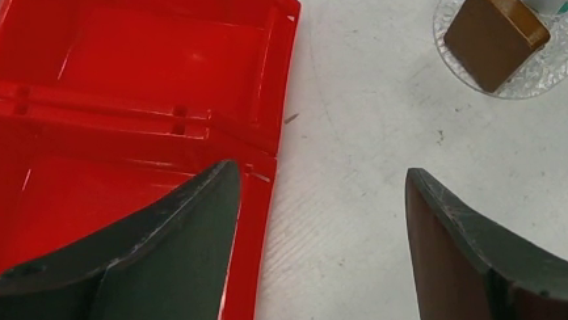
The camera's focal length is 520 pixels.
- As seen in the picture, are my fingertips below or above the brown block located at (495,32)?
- The fingertips appear below the brown block located at (495,32) in the picture.
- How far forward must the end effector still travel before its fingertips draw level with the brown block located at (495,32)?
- Around 188 mm to go.
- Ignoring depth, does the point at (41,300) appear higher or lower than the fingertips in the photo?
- The point at (41,300) is lower in the photo.
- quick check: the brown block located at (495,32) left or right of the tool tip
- Easy: right.
